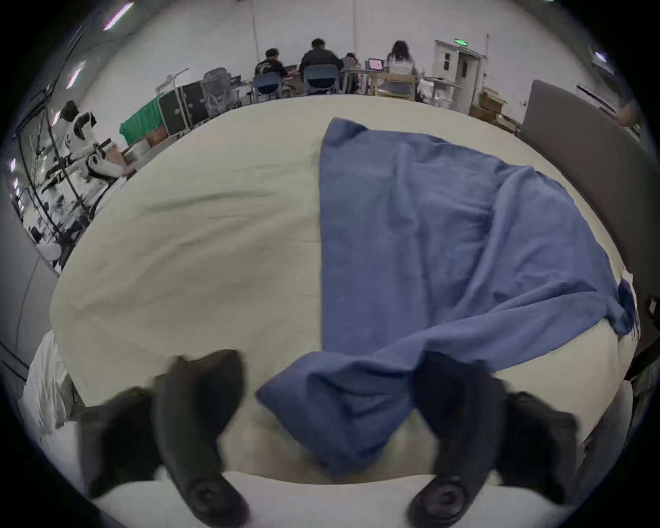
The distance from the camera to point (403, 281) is 5.4 inches.
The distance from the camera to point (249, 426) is 3.3 inches.
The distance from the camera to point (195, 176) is 10.8 inches.
